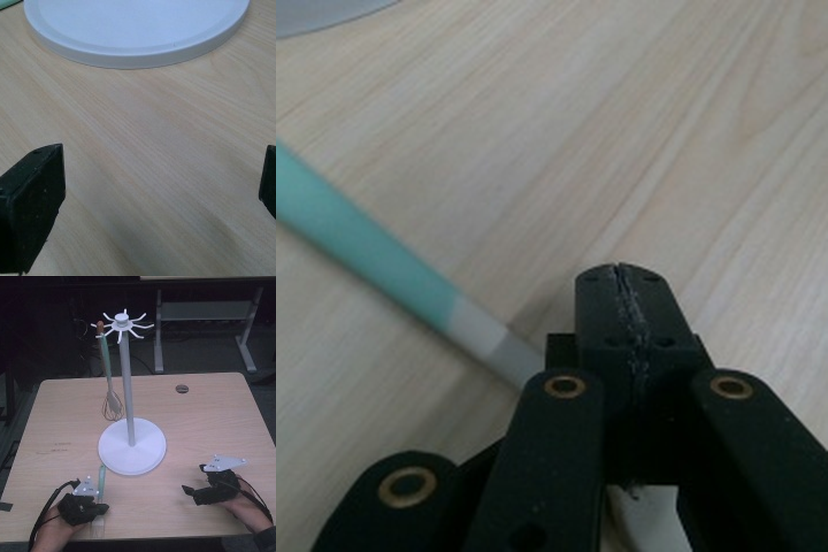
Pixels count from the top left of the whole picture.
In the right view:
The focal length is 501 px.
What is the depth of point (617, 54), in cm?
14.0
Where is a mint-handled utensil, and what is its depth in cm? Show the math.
Location: (302, 201)
Endpoints: (294, 230), (327, 184)
Apparent span = sqrt((327 - 294)^2 + (230 - 184)^2) = 57 px
Actual span ≈ 1.3 cm
Distance = focal length * actual span / apparent span = 501 * 1.3 / 57 = 11.4 cm
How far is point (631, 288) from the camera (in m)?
0.092
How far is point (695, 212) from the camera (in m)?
0.127
